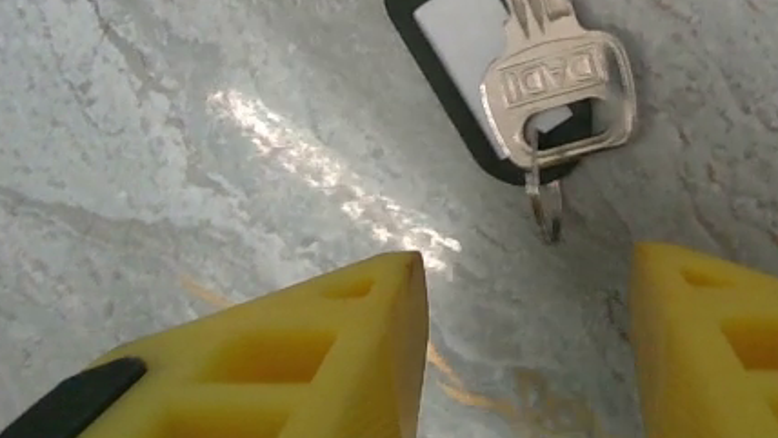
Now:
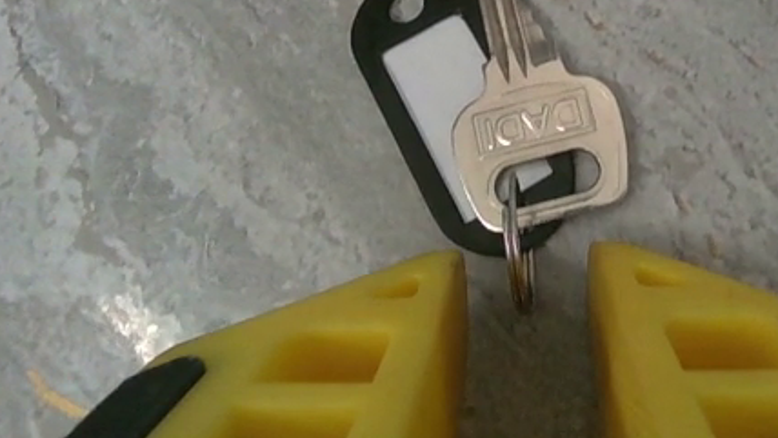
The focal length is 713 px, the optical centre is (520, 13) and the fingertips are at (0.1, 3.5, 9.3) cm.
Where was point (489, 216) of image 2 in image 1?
[518, 155]
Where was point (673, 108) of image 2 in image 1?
[679, 52]
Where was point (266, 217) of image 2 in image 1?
[335, 155]
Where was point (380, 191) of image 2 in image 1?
[426, 132]
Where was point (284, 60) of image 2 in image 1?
[328, 17]
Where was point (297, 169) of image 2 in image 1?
[354, 115]
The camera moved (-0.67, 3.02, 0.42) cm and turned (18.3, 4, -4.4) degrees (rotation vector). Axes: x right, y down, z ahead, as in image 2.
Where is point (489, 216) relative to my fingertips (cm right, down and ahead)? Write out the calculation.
Same point in image 1: (518, 155)
Lens distortion: small
Without the rotation = (518, 155) rotated by (-18.3, -4, 4.4) degrees = (442, 416)
Parallax in y = 416 − 216 = 200 px
Pixels from centre = 416 − 13 = 403 px
Depth = (focal length × move down − pixels from centre × move ahead) ÷ parallax = (713 × 3.02 − 403 × 0.42) ÷ 200 = (2153.26 − 169.26) ÷ 200 = 1984 ÷ 200 = 9.9 cm
Right of the camera = (x − centre x) × depth ÷ focal length = (489 − 520) × 9.9 ÷ 713 = -0.4 cm
Down from the camera = (y − centre y) × depth ÷ focal length = (216 − 13) × 9.9 ÷ 713 = 2.8 cm
Offset = (right, down, depth) − fingertips = (-0.4, 2.8, 9.9) − (0.1, 3.5, 9.3) = (-0.5, -0.7, 0.6) cm
Would closing now pinch that exact spot? maybe
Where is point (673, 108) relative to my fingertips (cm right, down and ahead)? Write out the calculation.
Same point in image 1: (679, 52)
Lens distortion: small
Without the rotation = (679, 52) rotated by (-18.3, -4, 4.4) degrees = (624, 302)
Parallax in y = 302 − 108 = 194 px
Pixels from centre = 302 − 13 = 289 px
Depth = (focal length × move down − pixels from centre × move ahead) ÷ parallax = (713 × 3.02 − 289 × 0.42) ÷ 194 = (2153.26 − 121.38) ÷ 194 = 2031.88 ÷ 194 = 10.5 cm
Right of the camera = (x − centre x) × depth ÷ focal length = (673 − 520) × 10.5 ÷ 713 = 2.3 cm
Down from the camera = (y − centre y) × depth ÷ focal length = (108 − 13) × 10.5 ÷ 713 = 1.4 cm
Offset = (right, down, depth) − fingertips = (2.3, 1.4, 10.5) − (0.1, 3.5, 9.3) = (2.2, -2.1, 1.2) cm
Would closing now pinch that exact spot? no
